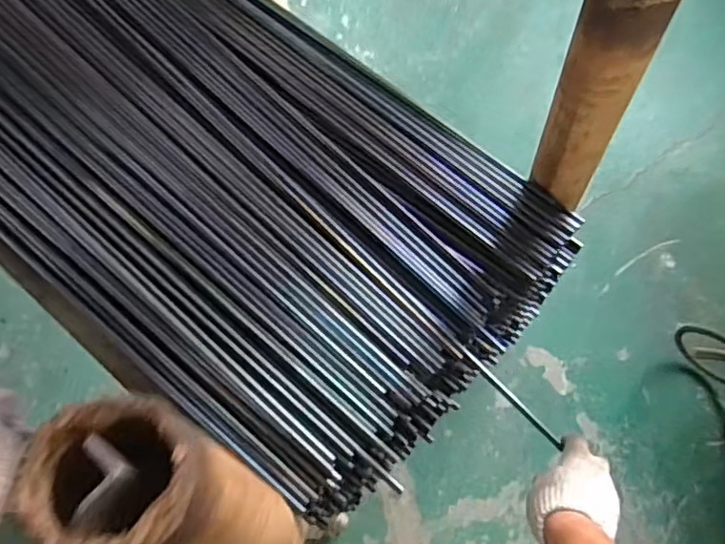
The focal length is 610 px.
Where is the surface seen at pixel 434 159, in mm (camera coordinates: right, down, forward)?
(111, -168, 902)

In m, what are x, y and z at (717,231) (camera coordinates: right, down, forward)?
(0.976, -0.110, 1.540)

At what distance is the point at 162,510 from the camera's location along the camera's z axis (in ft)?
1.118

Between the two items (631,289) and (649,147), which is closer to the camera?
(631,289)

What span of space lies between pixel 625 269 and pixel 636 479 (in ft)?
1.661

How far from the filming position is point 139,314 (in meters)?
0.868

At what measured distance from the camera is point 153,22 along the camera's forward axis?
3.403ft

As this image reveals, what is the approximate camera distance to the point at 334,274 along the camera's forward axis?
86.9cm

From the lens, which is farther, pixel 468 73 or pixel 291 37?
pixel 468 73

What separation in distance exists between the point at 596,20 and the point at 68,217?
75.6 centimetres

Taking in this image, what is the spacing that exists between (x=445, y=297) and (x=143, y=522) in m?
0.537

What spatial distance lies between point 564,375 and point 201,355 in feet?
2.923

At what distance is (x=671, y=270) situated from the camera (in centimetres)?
147.9

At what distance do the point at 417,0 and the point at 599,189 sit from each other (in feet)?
2.820

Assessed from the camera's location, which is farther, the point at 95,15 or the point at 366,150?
the point at 95,15

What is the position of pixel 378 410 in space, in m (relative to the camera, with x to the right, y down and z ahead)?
(0.024, 0.172, 0.779)

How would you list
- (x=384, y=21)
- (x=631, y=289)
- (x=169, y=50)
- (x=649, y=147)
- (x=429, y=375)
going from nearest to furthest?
1. (x=429, y=375)
2. (x=169, y=50)
3. (x=631, y=289)
4. (x=649, y=147)
5. (x=384, y=21)

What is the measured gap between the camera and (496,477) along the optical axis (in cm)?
133.3

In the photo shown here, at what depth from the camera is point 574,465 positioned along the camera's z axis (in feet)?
2.110

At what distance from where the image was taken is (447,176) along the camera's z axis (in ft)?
2.942

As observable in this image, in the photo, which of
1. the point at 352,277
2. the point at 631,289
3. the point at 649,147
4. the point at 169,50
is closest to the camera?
the point at 352,277

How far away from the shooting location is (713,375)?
4.384 feet

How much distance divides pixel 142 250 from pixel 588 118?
617 mm
